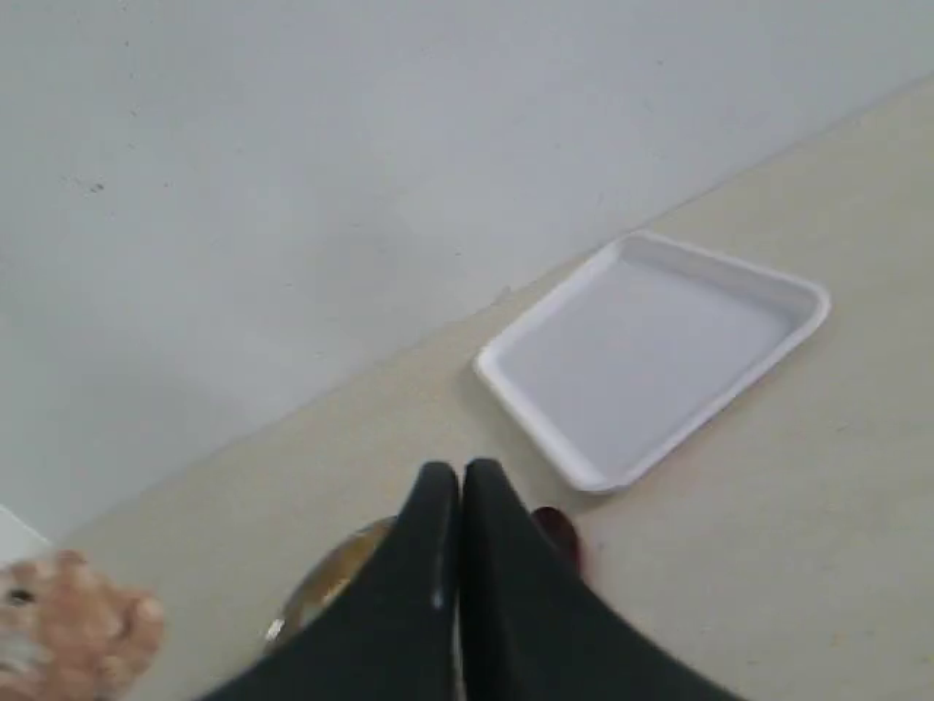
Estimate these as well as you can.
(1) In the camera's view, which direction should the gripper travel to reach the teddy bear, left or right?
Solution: left
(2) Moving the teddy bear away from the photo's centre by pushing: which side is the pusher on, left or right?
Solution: right
